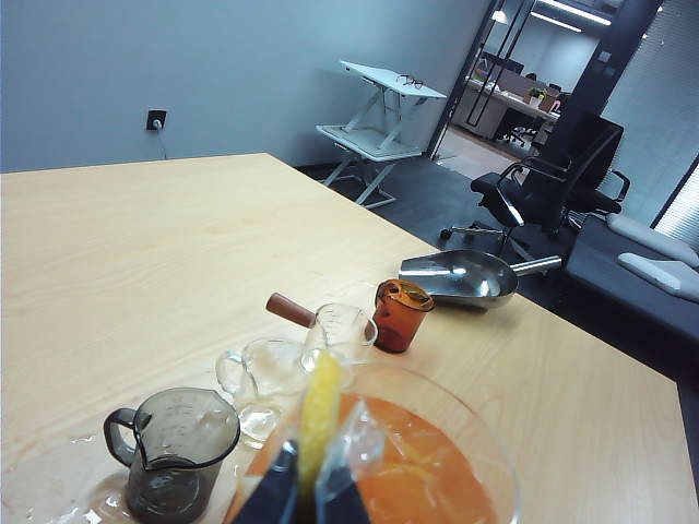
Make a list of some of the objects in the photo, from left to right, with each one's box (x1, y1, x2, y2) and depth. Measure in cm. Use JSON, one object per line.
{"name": "clear glass pitcher", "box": [104, 388, 240, 524], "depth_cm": 27.6}
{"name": "clear glass pitcher", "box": [301, 303, 379, 372], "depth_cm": 48.0}
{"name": "white folding stand", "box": [317, 61, 446, 209], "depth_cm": 294.8}
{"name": "amber glass cup", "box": [374, 279, 435, 353], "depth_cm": 50.7}
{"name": "metal scoop", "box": [399, 249, 562, 309], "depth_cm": 70.1}
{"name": "black office chair", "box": [440, 115, 630, 259], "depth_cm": 299.4}
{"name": "black office chair", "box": [495, 108, 534, 145], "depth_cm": 524.7}

